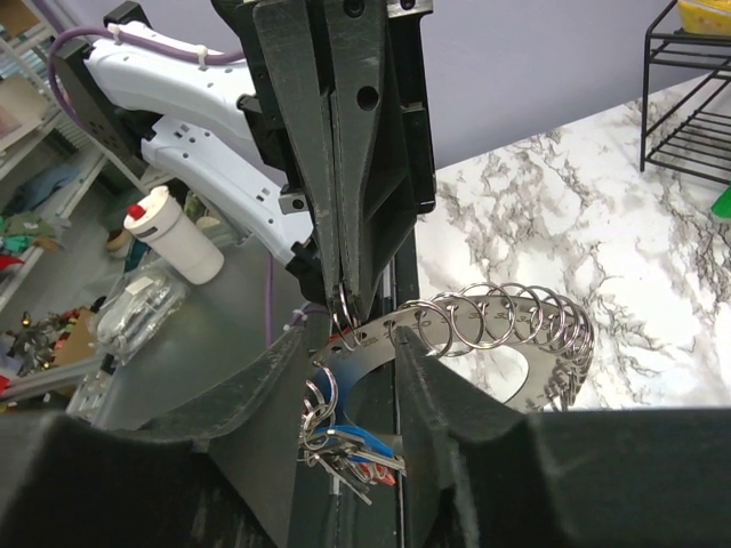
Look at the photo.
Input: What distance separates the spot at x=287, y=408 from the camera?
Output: 9.2 centimeters
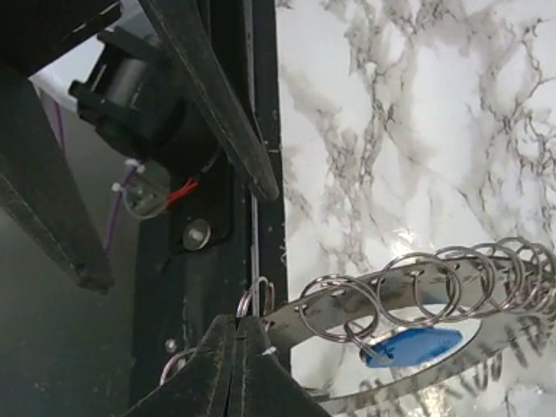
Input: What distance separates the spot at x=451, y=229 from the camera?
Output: 40.0 centimeters
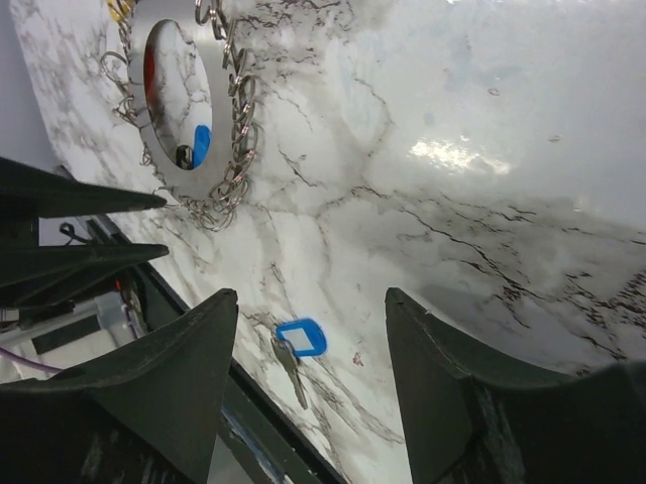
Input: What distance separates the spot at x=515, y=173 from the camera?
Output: 11.3 centimeters
